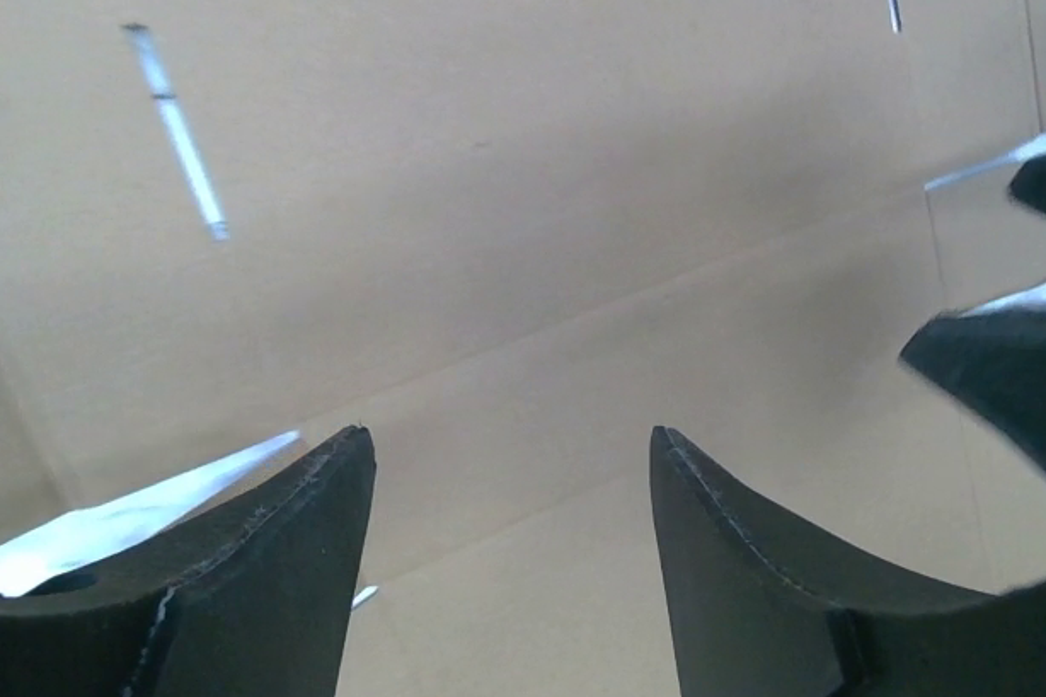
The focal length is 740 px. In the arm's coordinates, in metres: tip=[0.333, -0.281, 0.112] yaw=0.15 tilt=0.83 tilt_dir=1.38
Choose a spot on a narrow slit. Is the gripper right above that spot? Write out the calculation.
Narrow slit: at (138, 33)
Going straight down, the gripper lands at: (419, 380)
Offset right in the image ≈ -0.076 m
Offset up in the image ≈ 0.099 m
Image right, in the arm's axes = (cos(yaw), sin(yaw)) = (cos(0.15), sin(0.15)) = (0.989, 0.149)
Image up, in the arm's axes = (-sin(yaw), cos(yaw)) = (-0.149, 0.989)
Move = offset right * image right + offset up * image up = -0.076 * (0.989, 0.149) + 0.099 * (-0.149, 0.989) = (-0.090, 0.087) m
Target = tip + move = (0.333, -0.281) + (-0.090, 0.087) = (0.243, -0.194) m
Length of the move = sqrt((-0.090)^2 + 0.087^2) = 0.125 m
Lined up (within 0.02 m)? 0.125 >= 0.02, so no
